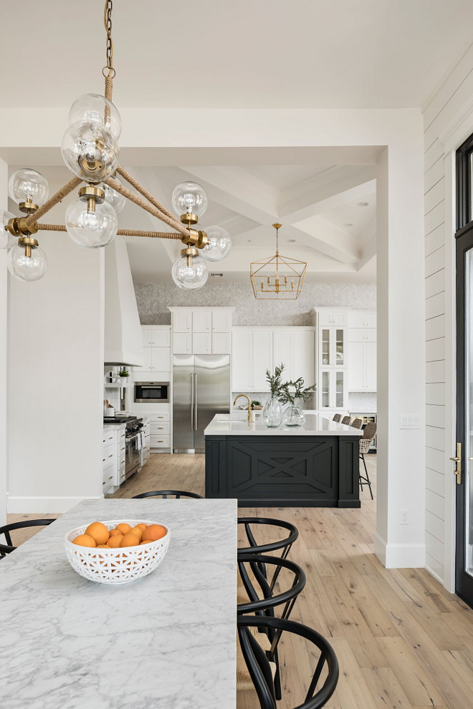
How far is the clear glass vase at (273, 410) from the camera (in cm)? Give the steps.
Edges: (272, 397), (272, 428)
Physical span ≈ 32.6 cm
Span in the image = 428 − 397 = 31 px
Focal length ≈ 520 px
Depth = focal length × physical span / span in the image = 520 × 32.6 / 31 = 546.8 cm
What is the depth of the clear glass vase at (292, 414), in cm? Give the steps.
Edges: (293, 404), (293, 427)
Physical span ≈ 24.2 cm
Span in the image = 427 − 404 = 23 px
Depth = focal length × physical span / span in the image = 520 × 24.2 / 23 = 547.1 cm
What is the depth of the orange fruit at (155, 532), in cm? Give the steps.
Edges: (142, 533), (166, 532)
Physical span ≈ 7.7 cm
Span in the image = √((166 − 142)² + (533 − 532)²) = 24 px
Depth = focal length × physical span / span in the image = 520 × 7.7 / 24 = 166.8 cm
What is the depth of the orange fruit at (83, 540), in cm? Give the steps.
Edges: (71, 541), (96, 545)
Physical span ≈ 7.4 cm
Span in the image = √((96 − 71)² + (545 − 541)²) = 25 px
Depth = focal length × physical span / span in the image = 520 × 7.4 / 25 = 153.9 cm
